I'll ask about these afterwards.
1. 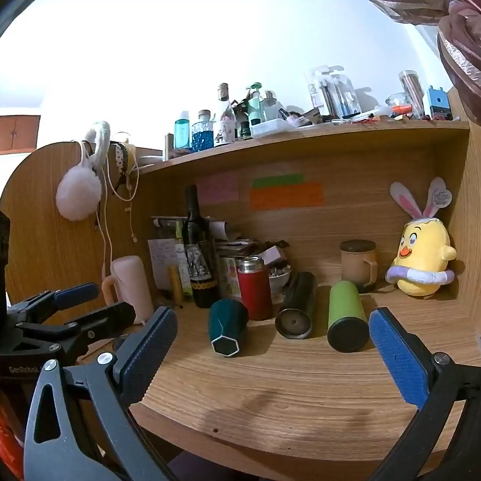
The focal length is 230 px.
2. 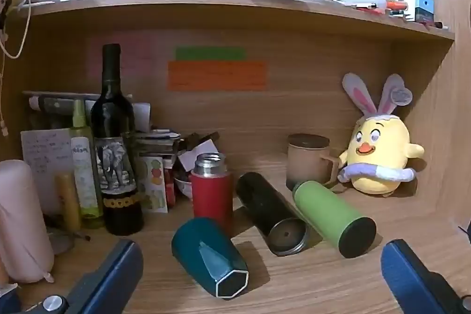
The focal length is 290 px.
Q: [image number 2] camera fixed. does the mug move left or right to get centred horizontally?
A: left
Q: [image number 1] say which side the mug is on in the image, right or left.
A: left
